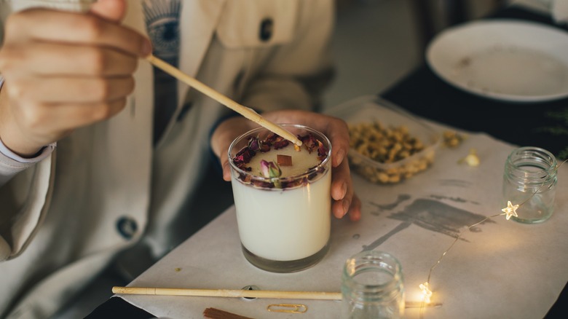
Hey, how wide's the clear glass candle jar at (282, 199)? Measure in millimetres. 76mm
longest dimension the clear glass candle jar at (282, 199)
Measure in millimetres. 117mm
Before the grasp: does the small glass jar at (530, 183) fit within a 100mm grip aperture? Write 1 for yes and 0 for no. 1
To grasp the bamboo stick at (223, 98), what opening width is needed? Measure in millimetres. 6mm
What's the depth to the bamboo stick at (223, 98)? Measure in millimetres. 621mm
